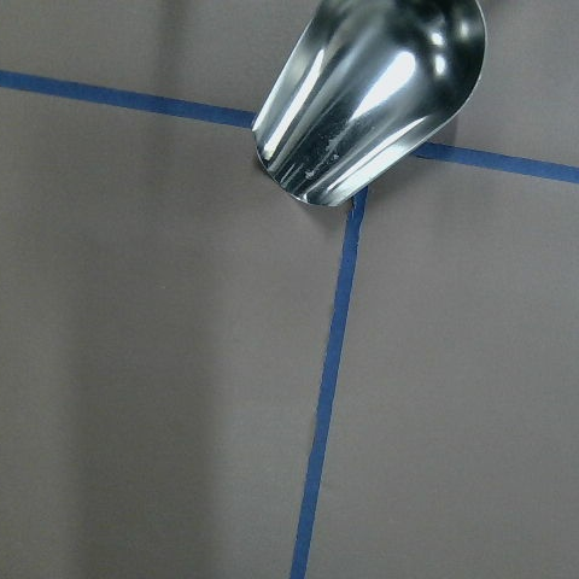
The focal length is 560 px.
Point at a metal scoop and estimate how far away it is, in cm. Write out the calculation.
Position in the image: (379, 72)
Edge pixels: (296, 48), (438, 129)
Size in the image = √((438 − 296)² + (129 − 48)²) = 163 px
Real size ≈ 9.3 cm
Distance = focal length × real size ÷ size in the image = 560 × 9.3 ÷ 163 = 32.0 cm
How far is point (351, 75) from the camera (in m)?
0.32
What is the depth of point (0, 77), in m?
0.34
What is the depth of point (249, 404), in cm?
36.1
